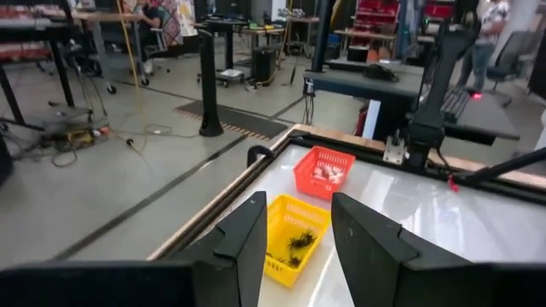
> Which vertical way does the arm shift, in its camera's picture, to aim straight at the yellow basket near (296, 217)?
down
> Along the line the hand is pointing, how far ahead of the fingertips does the yellow basket near (296, 217) lie? I need it in mm. Digits only.
363
